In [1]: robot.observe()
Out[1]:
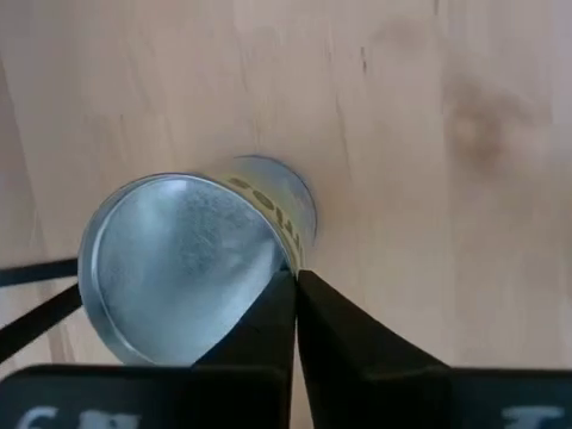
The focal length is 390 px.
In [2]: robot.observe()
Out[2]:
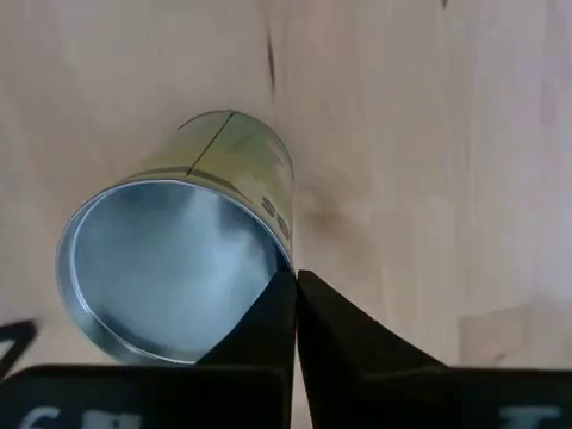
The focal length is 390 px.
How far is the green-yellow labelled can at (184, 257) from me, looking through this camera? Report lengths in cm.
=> 12.5 cm
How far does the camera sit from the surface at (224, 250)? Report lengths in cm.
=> 12.6 cm
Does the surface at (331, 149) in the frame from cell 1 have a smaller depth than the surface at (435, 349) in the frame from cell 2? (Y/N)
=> Y
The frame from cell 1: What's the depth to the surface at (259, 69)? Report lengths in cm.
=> 19.3 cm
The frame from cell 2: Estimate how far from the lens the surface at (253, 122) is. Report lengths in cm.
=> 19.2 cm
